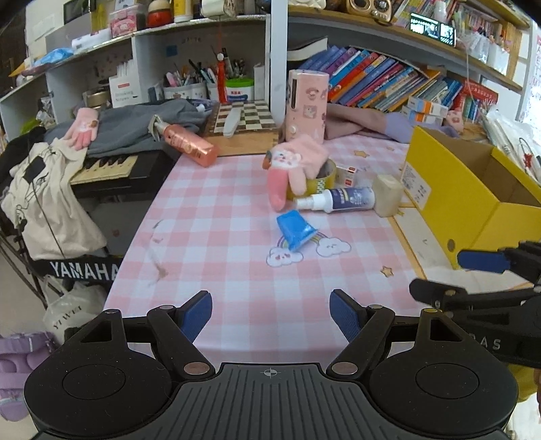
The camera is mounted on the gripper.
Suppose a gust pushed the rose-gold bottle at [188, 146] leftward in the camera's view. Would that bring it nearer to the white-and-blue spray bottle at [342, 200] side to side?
no
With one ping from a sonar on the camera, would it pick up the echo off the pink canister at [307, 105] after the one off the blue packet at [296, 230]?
yes
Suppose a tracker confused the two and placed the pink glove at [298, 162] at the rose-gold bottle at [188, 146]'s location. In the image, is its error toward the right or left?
left
